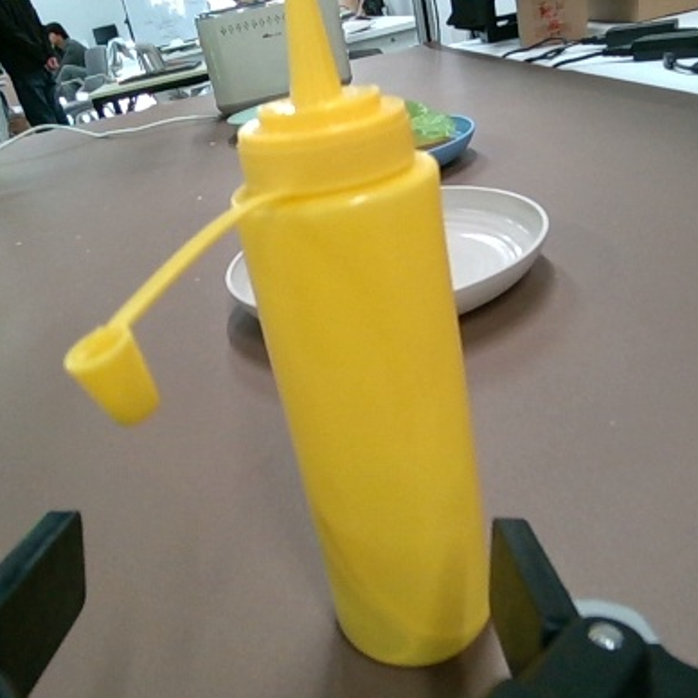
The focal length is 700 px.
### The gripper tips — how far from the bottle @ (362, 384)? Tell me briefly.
Close to 1.6 inches.

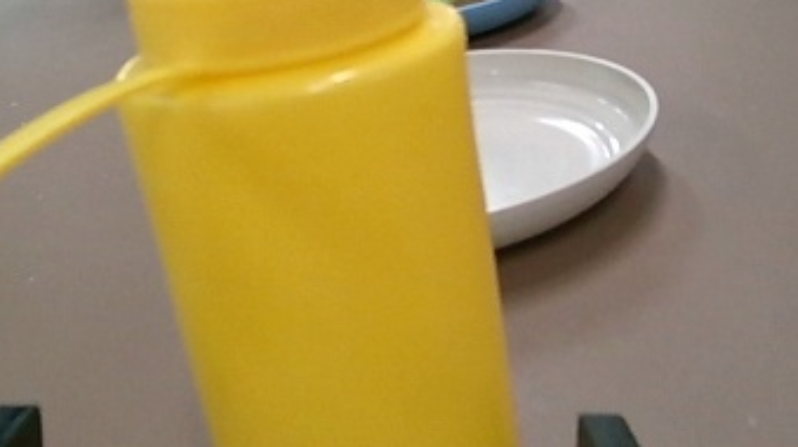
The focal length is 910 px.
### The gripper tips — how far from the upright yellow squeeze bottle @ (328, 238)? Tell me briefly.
Close to 2.7 inches.

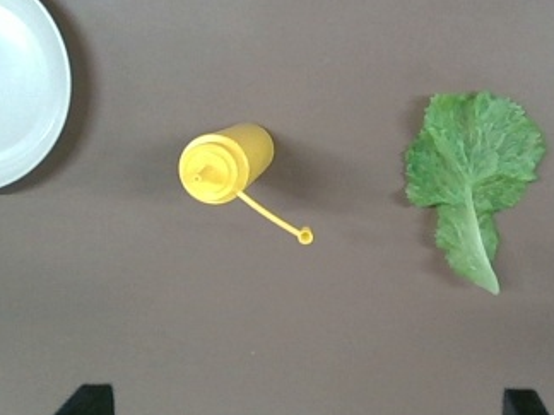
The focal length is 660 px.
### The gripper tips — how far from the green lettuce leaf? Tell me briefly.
Close to 16.5 inches.

